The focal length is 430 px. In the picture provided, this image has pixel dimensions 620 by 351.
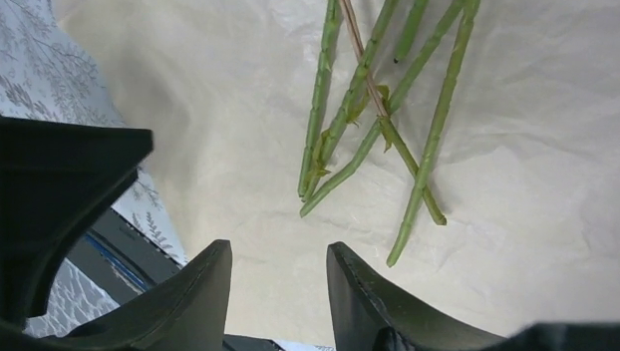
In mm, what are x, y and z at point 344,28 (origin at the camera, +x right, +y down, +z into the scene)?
(15, -67, 201)

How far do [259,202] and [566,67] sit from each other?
6.90 inches

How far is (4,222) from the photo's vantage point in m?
0.188

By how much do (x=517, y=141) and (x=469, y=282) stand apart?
8.0cm

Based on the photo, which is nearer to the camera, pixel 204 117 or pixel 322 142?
pixel 322 142

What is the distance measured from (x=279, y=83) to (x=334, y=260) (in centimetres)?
12.7

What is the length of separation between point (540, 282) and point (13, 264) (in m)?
0.247

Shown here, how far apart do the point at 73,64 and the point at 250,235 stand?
0.589ft

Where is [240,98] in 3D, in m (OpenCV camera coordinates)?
(-0.040, -0.044, 0.245)

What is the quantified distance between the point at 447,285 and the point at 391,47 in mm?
127

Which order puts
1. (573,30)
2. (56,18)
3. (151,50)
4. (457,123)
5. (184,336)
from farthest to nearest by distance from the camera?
(56,18), (151,50), (457,123), (573,30), (184,336)

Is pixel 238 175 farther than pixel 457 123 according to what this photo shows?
Yes

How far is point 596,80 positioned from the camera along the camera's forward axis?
16.5 cm

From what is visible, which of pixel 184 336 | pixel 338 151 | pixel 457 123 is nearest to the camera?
pixel 184 336

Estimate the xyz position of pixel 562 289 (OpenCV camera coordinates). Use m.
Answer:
(0.116, 0.053, 0.204)

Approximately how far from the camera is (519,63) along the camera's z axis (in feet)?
0.572

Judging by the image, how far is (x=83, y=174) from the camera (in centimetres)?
21.6

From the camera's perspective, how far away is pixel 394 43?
19.3 cm

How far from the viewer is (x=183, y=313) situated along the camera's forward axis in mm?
78

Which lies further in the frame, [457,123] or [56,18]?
[56,18]

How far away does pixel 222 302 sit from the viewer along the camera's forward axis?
4.72 inches

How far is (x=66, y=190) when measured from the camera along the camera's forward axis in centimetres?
21.0

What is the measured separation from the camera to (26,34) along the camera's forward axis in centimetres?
31.5
